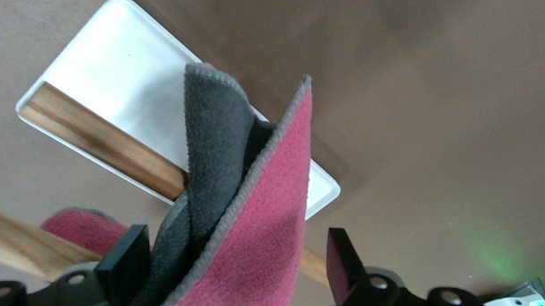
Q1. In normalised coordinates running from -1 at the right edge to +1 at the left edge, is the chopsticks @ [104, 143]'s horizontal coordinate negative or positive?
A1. positive

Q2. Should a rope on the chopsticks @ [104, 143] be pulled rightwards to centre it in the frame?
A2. yes

